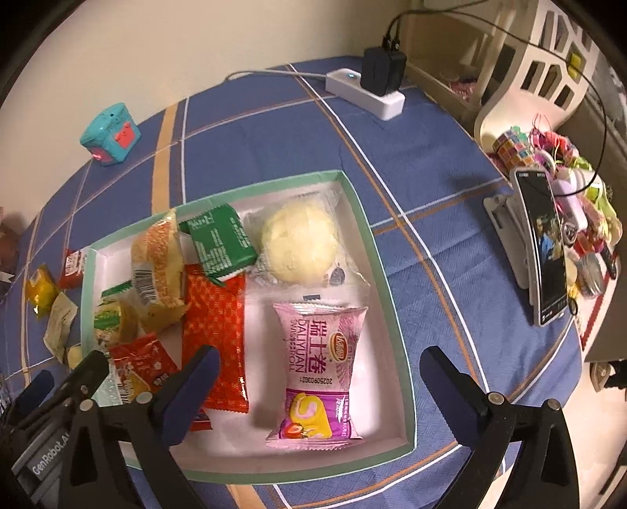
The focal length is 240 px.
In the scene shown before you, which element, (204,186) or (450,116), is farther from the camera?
(450,116)

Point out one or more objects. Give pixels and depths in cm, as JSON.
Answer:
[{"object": "pink roll", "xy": [319, 368], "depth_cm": 13.8}]

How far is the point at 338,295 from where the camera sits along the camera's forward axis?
0.588 ft

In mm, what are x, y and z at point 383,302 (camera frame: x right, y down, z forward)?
(47, 19, 168)

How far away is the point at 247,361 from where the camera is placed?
0.566 ft

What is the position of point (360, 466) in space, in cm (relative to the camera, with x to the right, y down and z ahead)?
(3.0, 13.0, 12.5)

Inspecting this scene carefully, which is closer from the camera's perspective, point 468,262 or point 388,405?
point 388,405

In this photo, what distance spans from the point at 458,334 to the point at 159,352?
235 mm

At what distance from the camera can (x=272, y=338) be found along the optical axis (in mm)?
178

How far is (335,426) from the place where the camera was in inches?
4.99

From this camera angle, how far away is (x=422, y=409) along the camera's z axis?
0.524ft

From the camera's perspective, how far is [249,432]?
0.155 meters

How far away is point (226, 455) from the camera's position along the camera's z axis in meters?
0.148

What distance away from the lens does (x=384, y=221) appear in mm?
212

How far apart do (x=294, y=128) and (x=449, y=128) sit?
0.727ft

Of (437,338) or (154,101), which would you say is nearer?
(437,338)

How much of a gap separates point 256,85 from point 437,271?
387mm

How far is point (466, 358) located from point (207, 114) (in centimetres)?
44.1
